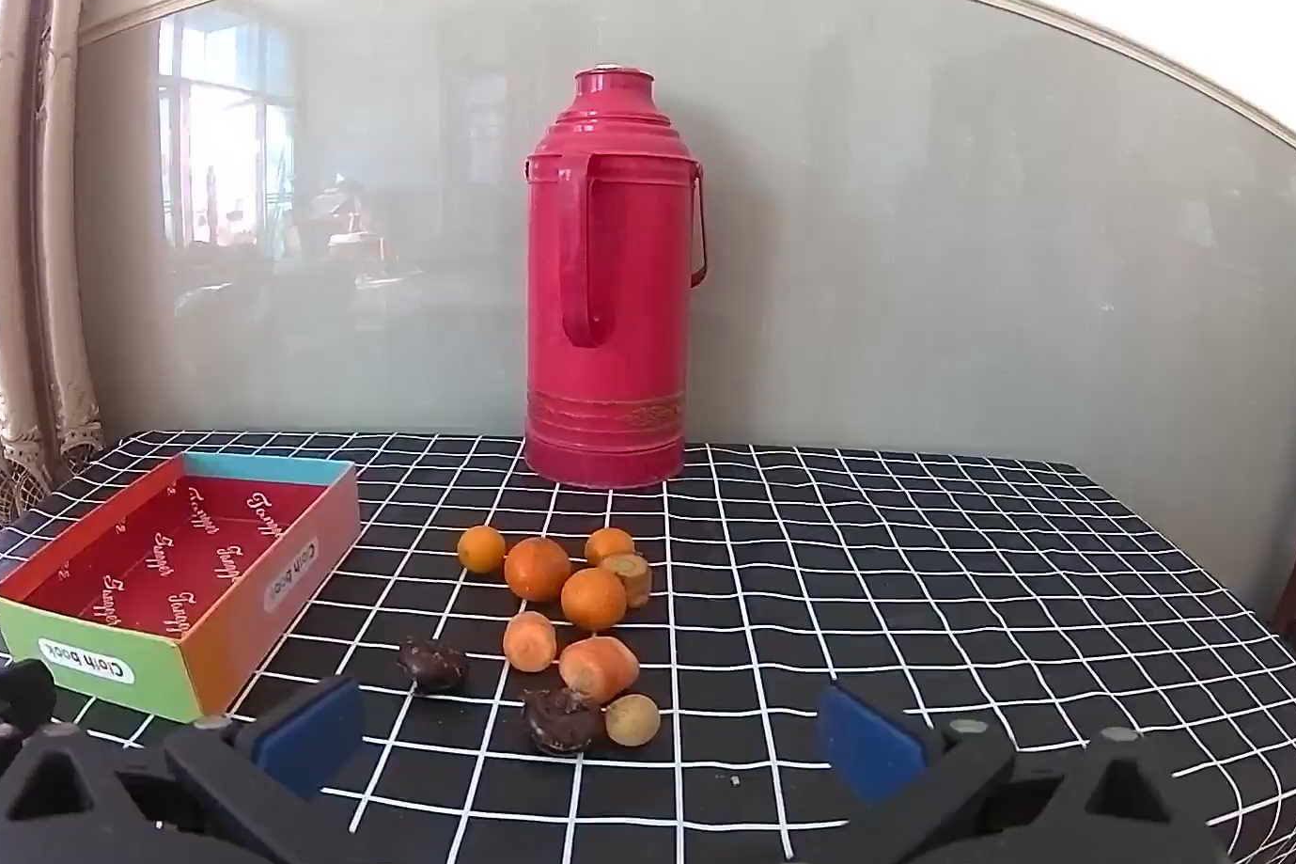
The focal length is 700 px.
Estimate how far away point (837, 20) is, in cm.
53.8
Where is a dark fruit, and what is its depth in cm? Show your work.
Location: (434, 667)
Edges: (401, 665), (467, 665)
Size in the image = 467 − 401 = 66 px
True size ≈ 3.4 cm
Distance from the camera = focal length × true size ÷ size in the image = 700 × 3.4 ÷ 66 = 36.1 cm
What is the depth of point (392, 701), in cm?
34.3
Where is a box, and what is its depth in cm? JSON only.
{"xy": [158, 599], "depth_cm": 40.3}
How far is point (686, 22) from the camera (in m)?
0.553
